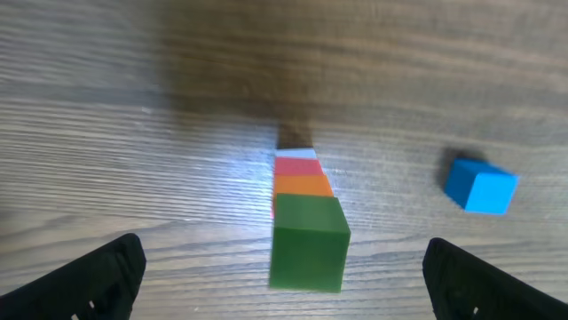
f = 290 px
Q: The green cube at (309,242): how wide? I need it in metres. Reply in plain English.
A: A gripper closing on the green cube at (309,242) needs an opening of about 0.025 m.
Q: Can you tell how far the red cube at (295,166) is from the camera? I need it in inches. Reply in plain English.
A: The red cube at (295,166) has a depth from the camera of 6.1 in.
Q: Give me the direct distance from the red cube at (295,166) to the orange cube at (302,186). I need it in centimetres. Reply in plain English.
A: The distance separating the red cube at (295,166) and the orange cube at (302,186) is roughly 2.7 cm.
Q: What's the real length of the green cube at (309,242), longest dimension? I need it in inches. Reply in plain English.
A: The object referred to as the green cube at (309,242) is roughly 1.4 in long.
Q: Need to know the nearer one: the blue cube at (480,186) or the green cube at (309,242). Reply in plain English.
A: Between the green cube at (309,242) and the blue cube at (480,186), the nearer to the camera turns out to be the green cube.
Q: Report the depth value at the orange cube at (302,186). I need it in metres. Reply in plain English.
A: The orange cube at (302,186) appears at a camera distance of 0.130 m.
